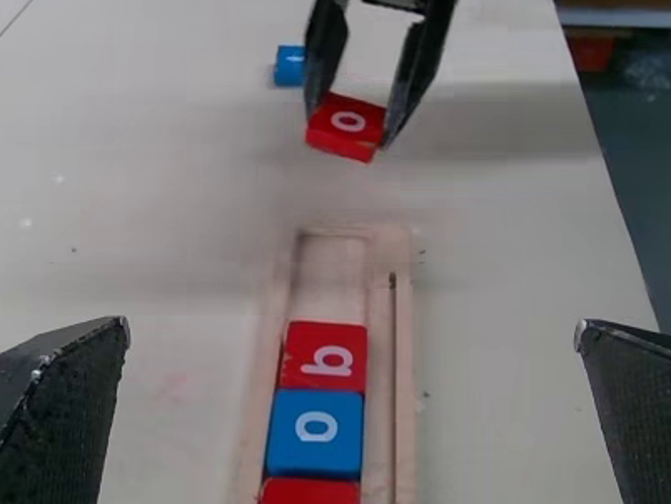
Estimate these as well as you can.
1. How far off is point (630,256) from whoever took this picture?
291 millimetres
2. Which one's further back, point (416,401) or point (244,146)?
point (244,146)
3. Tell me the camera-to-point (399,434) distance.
218 millimetres
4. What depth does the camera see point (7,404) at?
66 millimetres
